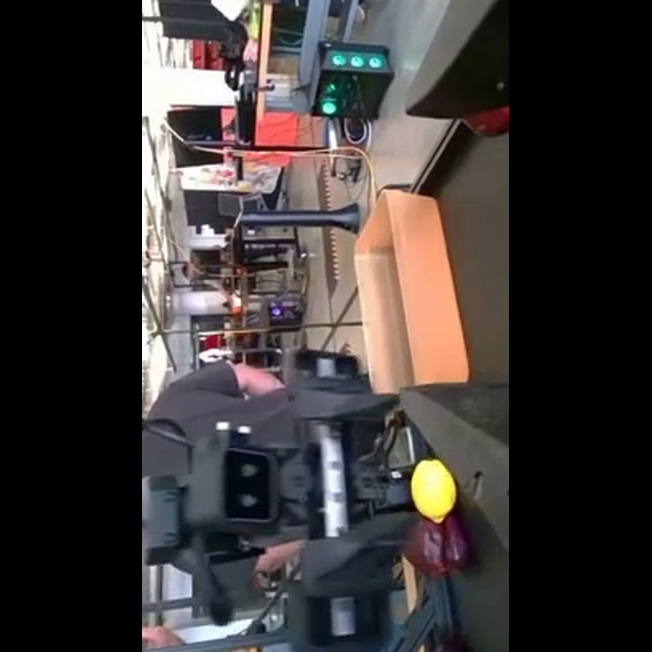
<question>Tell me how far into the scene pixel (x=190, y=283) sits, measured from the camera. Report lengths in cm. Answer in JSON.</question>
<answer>{"value_cm": 539}</answer>
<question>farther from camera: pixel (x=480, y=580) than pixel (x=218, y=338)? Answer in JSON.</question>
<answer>{"value": false}</answer>
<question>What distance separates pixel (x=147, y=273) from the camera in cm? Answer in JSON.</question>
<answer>{"value_cm": 526}</answer>
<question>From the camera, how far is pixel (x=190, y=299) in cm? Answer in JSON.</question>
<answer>{"value_cm": 539}</answer>
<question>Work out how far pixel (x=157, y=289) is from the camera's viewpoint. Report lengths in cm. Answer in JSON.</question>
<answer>{"value_cm": 531}</answer>
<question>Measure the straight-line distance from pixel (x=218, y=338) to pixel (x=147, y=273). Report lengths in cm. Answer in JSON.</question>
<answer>{"value_cm": 93}</answer>
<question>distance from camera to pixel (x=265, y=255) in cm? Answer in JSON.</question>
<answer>{"value_cm": 554}</answer>
